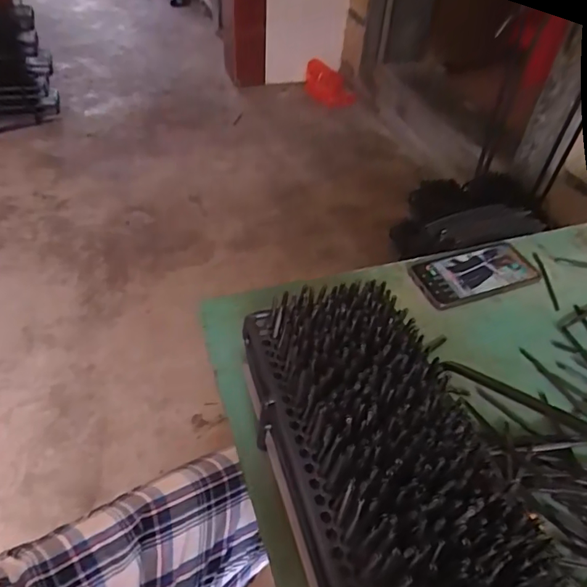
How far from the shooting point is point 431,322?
0.582 metres

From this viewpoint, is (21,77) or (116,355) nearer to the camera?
(116,355)

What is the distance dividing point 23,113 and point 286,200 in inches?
51.94

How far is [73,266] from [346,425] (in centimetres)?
143.6

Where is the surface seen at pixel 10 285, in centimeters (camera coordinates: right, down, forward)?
(-82.1, -2.4, 143.8)

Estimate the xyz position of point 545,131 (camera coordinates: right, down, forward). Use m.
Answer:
(0.743, -0.478, 1.458)

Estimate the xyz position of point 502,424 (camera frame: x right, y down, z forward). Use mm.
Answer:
(211, 132, 499)

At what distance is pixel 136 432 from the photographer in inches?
44.61

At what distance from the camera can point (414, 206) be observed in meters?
1.544

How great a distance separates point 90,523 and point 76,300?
1.037 m

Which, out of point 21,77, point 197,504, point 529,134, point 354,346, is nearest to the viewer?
point 354,346

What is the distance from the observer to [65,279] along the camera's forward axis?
4.811 feet

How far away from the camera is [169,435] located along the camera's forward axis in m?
1.087

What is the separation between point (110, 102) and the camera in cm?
227.2

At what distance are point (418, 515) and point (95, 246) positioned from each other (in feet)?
4.859

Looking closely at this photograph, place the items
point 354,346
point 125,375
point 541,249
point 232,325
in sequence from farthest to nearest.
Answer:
point 125,375 > point 541,249 > point 232,325 > point 354,346

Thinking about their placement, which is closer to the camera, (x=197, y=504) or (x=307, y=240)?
(x=197, y=504)

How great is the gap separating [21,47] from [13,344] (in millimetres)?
1464

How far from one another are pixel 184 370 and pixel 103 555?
2.893 feet

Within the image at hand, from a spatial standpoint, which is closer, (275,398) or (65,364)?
(275,398)

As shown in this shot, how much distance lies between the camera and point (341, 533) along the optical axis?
0.333 metres

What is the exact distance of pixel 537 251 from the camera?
69.4cm

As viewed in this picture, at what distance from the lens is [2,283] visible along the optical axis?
4.724 feet
